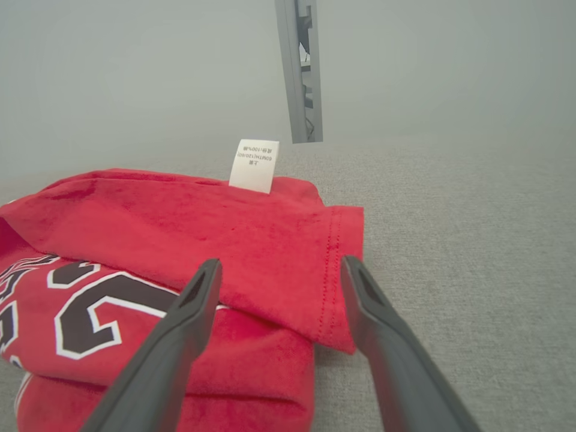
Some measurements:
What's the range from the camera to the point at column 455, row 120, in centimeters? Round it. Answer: Around 62 cm.
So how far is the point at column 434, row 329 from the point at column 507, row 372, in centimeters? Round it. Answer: Around 3 cm.
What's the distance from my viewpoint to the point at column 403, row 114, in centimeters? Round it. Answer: Around 63 cm.
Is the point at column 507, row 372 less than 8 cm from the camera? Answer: No.
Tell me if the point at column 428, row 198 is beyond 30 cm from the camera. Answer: No.
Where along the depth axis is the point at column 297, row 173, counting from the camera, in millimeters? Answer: Around 301 mm.
